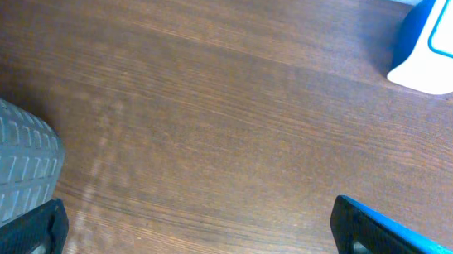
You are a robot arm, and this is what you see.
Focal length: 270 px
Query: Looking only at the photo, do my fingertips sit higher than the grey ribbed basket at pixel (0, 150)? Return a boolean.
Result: False
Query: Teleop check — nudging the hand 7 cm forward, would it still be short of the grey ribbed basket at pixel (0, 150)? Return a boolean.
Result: True
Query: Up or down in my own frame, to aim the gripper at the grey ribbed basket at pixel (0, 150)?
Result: Down
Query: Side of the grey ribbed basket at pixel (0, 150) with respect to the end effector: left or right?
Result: Left
